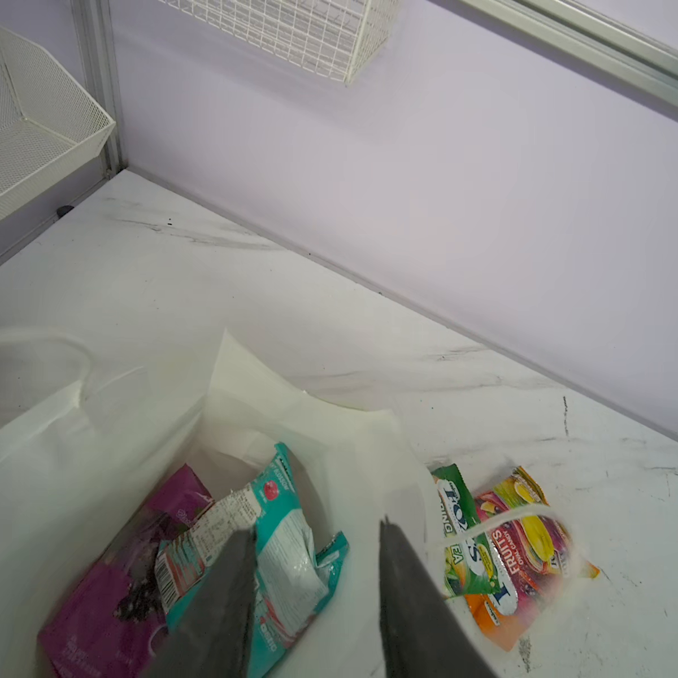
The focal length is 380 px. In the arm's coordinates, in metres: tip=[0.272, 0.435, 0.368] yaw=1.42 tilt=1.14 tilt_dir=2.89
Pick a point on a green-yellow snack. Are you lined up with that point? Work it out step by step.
Green-yellow snack: at (458, 529)
Spot straight below the gripper: (233, 619)
Error right in the image: about 0.237 m
Error up in the image: about 0.082 m
Image right, in the arm's axes = (cos(yaw), sin(yaw)) = (cos(1.42), sin(1.42)) = (0.150, 0.989)
Image up, in the arm's axes = (-sin(yaw), cos(yaw)) = (-0.989, 0.150)
Move = error right * image right + error up * image up = 0.237 * (0.150, 0.989) + 0.082 * (-0.989, 0.150) = (-0.046, 0.247) m
Target = tip + move = (0.272, 0.435) + (-0.046, 0.247) = (0.226, 0.682) m
Length of the move = sqrt((-0.046)^2 + 0.247^2) = 0.251 m
Lined up (within 0.02 m)? 0.251 >= 0.02, so no
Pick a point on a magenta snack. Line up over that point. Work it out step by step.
Magenta snack: at (105, 611)
Spot straight below the gripper: (233, 619)
Error right in the image: about -0.099 m
Error up in the image: about -0.001 m
Image right, in the arm's axes = (cos(yaw), sin(yaw)) = (cos(1.42), sin(1.42)) = (0.150, 0.989)
Image up, in the arm's axes = (-sin(yaw), cos(yaw)) = (-0.989, 0.150)
Move = error right * image right + error up * image up = -0.099 * (0.150, 0.989) + (-0.001) * (-0.989, 0.150) = (-0.014, -0.098) m
Target = tip + move = (0.272, 0.435) + (-0.014, -0.098) = (0.258, 0.337) m
Length of the move = sqrt((-0.014)^2 + (-0.098)^2) = 0.099 m
Lined up before moving (within 0.02 m)? 0.099 >= 0.02, so no
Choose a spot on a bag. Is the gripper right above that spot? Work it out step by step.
Bag: at (12, 469)
Spot straight below the gripper: (233, 619)
Error right in the image: about -0.120 m
Error up in the image: about 0.039 m
Image right, in the arm's axes = (cos(yaw), sin(yaw)) = (cos(1.42), sin(1.42)) = (0.150, 0.989)
Image up, in the arm's axes = (-sin(yaw), cos(yaw)) = (-0.989, 0.150)
Move = error right * image right + error up * image up = -0.120 * (0.150, 0.989) + 0.039 * (-0.989, 0.150) = (-0.057, -0.113) m
Target = tip + move = (0.272, 0.435) + (-0.057, -0.113) = (0.215, 0.322) m
Length of the move = sqrt((-0.057)^2 + (-0.113)^2) = 0.127 m
Lined up (within 0.02 m)? 0.127 >= 0.02, so no
